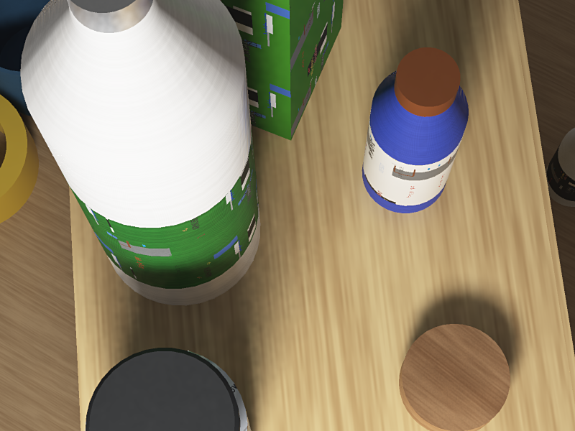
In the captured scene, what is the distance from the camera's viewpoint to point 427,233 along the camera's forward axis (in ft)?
2.41

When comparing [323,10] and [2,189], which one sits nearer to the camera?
[323,10]

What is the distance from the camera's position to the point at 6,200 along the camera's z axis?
103.2 cm

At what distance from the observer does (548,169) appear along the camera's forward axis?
41.43 inches

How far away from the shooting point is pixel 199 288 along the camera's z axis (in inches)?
27.24

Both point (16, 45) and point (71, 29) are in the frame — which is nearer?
point (71, 29)

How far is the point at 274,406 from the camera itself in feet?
2.32

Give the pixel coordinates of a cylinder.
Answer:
[454,378]

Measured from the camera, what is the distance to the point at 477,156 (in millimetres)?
746

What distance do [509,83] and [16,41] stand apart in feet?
1.65

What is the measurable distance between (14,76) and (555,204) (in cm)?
44.3

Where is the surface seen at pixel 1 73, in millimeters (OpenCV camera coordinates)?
(-221, -109, 1007)

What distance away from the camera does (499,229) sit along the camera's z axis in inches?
28.90

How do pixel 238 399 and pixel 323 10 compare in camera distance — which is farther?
pixel 323 10

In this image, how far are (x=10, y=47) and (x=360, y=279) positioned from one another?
1.634 ft

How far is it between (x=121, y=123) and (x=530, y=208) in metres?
0.32

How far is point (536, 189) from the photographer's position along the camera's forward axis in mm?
740

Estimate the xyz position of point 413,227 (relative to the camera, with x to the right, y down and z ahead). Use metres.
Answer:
(0.071, 0.007, 0.735)
